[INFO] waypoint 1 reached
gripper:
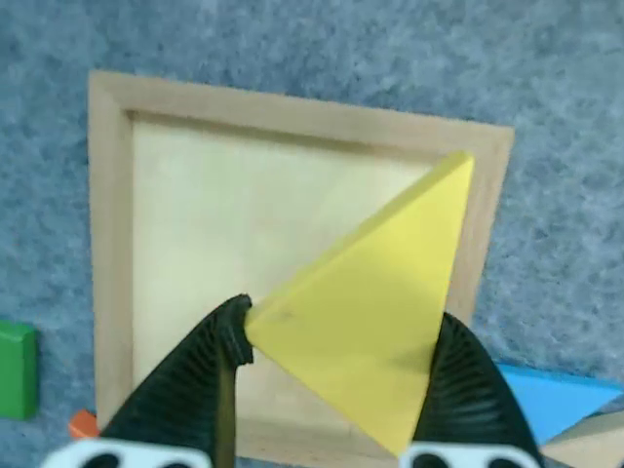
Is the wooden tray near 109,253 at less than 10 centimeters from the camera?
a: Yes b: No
b
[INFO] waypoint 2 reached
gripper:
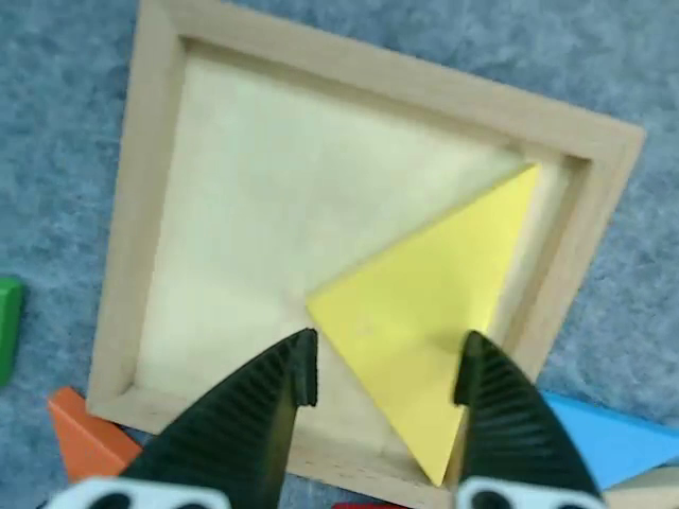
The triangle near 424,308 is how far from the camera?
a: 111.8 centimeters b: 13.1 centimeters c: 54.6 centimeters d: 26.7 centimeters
b
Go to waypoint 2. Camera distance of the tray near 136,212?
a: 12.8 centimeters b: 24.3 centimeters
a
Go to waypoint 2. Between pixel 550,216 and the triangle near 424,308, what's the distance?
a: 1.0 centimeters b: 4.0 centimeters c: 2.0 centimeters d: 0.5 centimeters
b
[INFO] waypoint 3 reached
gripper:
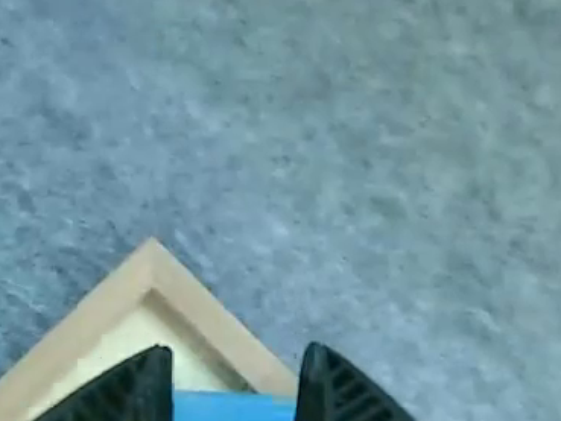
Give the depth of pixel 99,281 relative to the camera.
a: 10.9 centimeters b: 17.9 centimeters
b
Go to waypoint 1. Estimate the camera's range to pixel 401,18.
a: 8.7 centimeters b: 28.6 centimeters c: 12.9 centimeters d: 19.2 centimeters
c
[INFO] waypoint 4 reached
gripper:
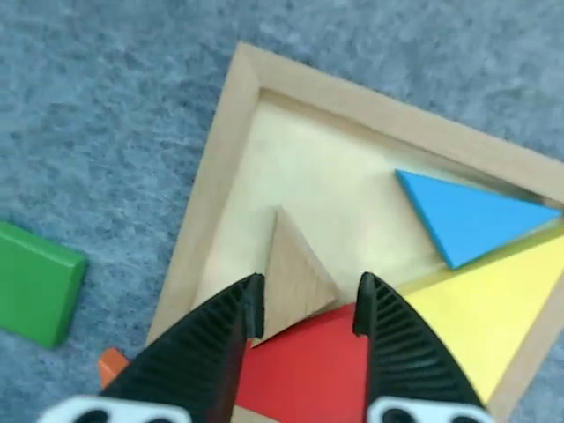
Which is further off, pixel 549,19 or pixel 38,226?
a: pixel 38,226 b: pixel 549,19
a
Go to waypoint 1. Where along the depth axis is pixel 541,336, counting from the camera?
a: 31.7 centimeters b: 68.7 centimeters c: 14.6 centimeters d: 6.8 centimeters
c
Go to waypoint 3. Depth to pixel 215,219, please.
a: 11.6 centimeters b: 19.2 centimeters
b
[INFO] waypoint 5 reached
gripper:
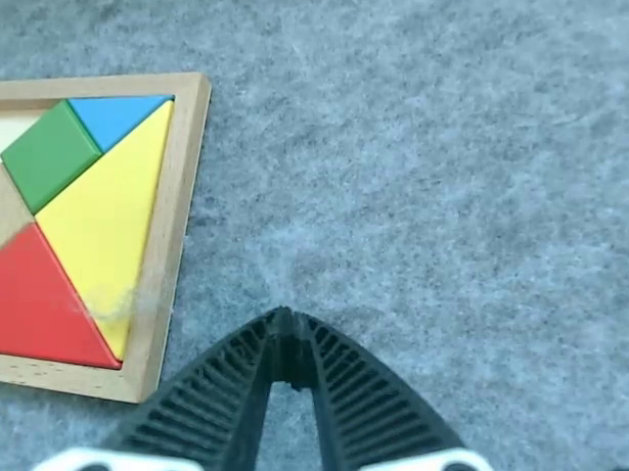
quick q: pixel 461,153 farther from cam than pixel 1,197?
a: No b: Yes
a
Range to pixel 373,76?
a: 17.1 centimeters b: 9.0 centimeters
a
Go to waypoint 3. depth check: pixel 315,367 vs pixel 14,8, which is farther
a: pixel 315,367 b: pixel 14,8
b
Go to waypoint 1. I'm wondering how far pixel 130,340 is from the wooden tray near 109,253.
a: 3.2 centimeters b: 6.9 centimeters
a
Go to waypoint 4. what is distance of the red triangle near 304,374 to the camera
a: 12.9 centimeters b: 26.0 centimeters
a
